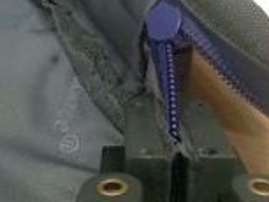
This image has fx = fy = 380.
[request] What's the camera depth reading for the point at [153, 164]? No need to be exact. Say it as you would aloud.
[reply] Seventy-seven millimetres
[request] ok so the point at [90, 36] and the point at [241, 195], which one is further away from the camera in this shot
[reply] The point at [90, 36]
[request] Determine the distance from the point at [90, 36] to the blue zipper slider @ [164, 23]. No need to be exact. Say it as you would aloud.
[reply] Sixty-four millimetres
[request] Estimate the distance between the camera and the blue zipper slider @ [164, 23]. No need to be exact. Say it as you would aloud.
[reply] Eighty-six millimetres
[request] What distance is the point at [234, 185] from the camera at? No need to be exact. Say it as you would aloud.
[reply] Seventy millimetres
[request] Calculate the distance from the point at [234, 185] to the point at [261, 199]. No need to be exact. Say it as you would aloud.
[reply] Six millimetres
